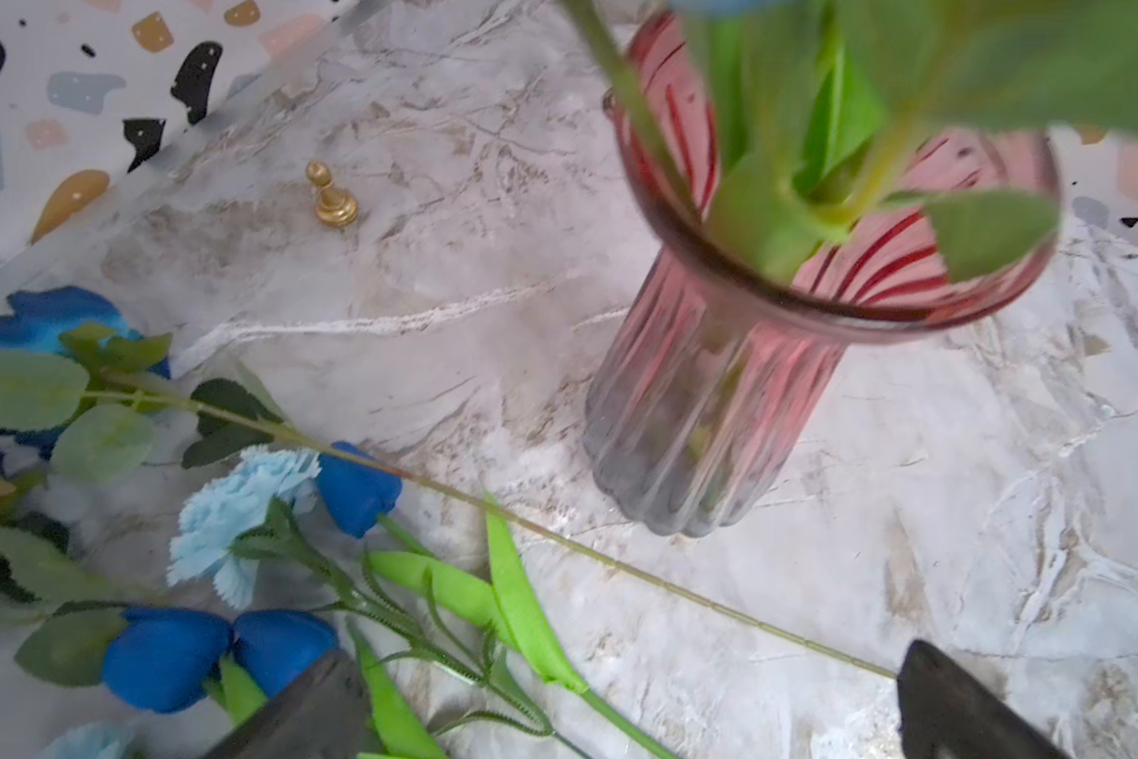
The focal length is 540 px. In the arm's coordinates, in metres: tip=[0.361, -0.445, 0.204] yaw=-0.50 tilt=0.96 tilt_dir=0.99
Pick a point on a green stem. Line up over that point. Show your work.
Green stem: at (608, 713)
Going straight down, the gripper lands at: (589, 669)
Error right in the picture ≈ 0.008 m
Error up in the picture ≈ -0.017 m
Picture right, in the arm's axes = (cos(yaw), sin(yaw)) = (cos(-0.50), sin(-0.50)) = (0.878, -0.479)
Picture up, in the arm's axes = (-sin(yaw), cos(yaw)) = (0.479, 0.878)
Move = error right × picture right + error up × picture up = 0.008 × (0.878, -0.479) + (-0.017) × (0.479, 0.878) = (-0.001, -0.019) m
Goal = tip + move = (0.361, -0.445) + (-0.001, -0.019) = (0.360, -0.464) m
Length of the move = √((-0.001)² + (-0.019)²) = 0.019 m
Already lined up (within 0.02 m)? 0.019 < 0.02, so yes
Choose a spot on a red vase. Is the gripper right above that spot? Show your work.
Red vase: at (725, 353)
Going straight down, the gripper lands at: (589, 669)
Error right in the picture ≈ 0.032 m
Error up in the picture ≈ 0.075 m
Picture right, in the arm's axes = (cos(yaw), sin(yaw)) = (cos(-0.50), sin(-0.50)) = (0.878, -0.479)
Picture up, in the arm's axes = (-sin(yaw), cos(yaw)) = (0.479, 0.878)
Move = error right × picture right + error up × picture up = 0.032 × (0.878, -0.479) + 0.075 × (0.479, 0.878) = (0.064, 0.051) m
Goal = tip + move = (0.361, -0.445) + (0.064, 0.051) = (0.425, -0.394) m
Length of the move = √(0.064² + 0.051²) = 0.082 m
Lined up (within 0.02 m)? 0.082 ≥ 0.02, so no
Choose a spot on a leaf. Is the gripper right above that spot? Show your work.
Leaf: at (103, 446)
Going straight down, the gripper lands at: (589, 669)
Error right in the picture ≈ -0.224 m
Error up in the picture ≈ 0.085 m
Picture right, in the arm's axes = (cos(yaw), sin(yaw)) = (cos(-0.50), sin(-0.50)) = (0.878, -0.479)
Picture up, in the arm's axes = (-sin(yaw), cos(yaw)) = (0.479, 0.878)
Move = error right × picture right + error up × picture up = -0.224 × (0.878, -0.479) + 0.085 × (0.479, 0.878) = (-0.156, 0.182) m
Goal = tip + move = (0.361, -0.445) + (-0.156, 0.182) = (0.205, -0.263) m
Length of the move = √((-0.156)² + 0.182²) = 0.240 m
Lined up (within 0.02 m)? 0.240 ≥ 0.02, so no
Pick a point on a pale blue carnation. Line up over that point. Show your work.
Pale blue carnation: at (225, 510)
Going straight down, the gripper lands at: (589, 669)
Error right in the picture ≈ -0.155 m
Error up in the picture ≈ 0.056 m
Picture right, in the arm's axes = (cos(yaw), sin(yaw)) = (cos(-0.50), sin(-0.50)) = (0.878, -0.479)
Picture up, in the arm's axes = (-sin(yaw), cos(yaw)) = (0.479, 0.878)
Move = error right × picture right + error up × picture up = -0.155 × (0.878, -0.479) + 0.056 × (0.479, 0.878) = (-0.109, 0.123) m
Goal = tip + move = (0.361, -0.445) + (-0.109, 0.123) = (0.252, -0.322) m
Length of the move = √((-0.109)² + 0.123²) = 0.164 m
Already lined up (within 0.02 m)? 0.164 ≥ 0.02, so no
